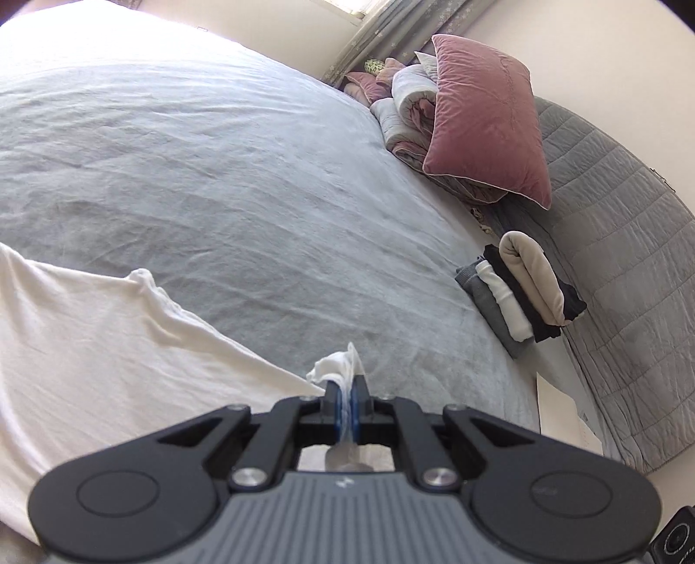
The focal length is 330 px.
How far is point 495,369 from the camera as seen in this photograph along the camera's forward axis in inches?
17.61

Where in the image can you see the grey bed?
(217, 174)

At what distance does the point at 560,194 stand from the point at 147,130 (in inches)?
47.48

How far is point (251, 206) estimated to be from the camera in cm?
34.3

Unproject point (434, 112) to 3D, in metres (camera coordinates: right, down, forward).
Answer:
(0.282, -0.610, 0.867)

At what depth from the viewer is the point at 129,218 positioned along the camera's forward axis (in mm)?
230

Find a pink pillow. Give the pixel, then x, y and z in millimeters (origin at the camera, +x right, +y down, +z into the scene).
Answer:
[487, 117], at (407, -538, 752)

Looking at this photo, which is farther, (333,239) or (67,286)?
(333,239)

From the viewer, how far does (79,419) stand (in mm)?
126

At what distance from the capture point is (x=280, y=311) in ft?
0.906

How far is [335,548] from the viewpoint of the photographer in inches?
1.61

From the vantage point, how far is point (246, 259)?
28.8 centimetres

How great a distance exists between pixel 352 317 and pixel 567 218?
0.966 metres

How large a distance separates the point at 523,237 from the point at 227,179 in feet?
1.544

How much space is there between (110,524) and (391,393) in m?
0.275

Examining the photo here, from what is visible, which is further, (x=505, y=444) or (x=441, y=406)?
(x=441, y=406)

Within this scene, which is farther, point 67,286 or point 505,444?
point 67,286

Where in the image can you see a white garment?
(87, 347)

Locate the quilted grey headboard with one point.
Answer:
[630, 282]

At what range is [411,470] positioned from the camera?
6.4 centimetres

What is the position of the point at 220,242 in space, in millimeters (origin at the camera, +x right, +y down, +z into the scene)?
(-115, -58, 282)
